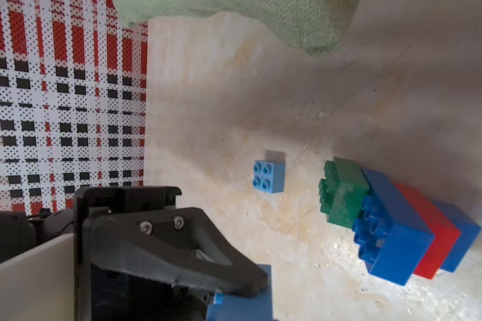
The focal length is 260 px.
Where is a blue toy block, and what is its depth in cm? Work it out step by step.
Position in the image: (267, 170)
Opposite edges: (254, 175), (284, 178)
Span in pixels = √((284 - 254)² + (178 - 175)²) = 30 px
Physical span ≈ 3.5 cm
Depth = focal length × physical span / span in pixels = 260 × 3.5 / 30 = 30.3 cm
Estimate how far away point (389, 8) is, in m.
0.202
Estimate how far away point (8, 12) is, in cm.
51.6
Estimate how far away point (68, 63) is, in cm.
59.4
